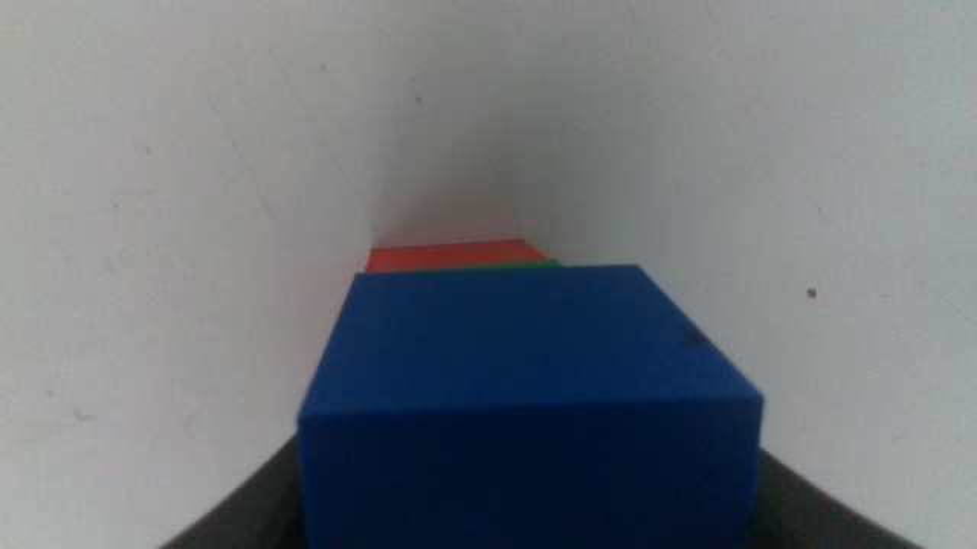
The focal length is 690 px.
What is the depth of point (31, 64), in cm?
19.9
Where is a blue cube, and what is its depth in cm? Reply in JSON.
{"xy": [530, 412], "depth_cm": 8.9}
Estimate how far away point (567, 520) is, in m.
0.09
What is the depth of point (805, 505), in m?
0.08
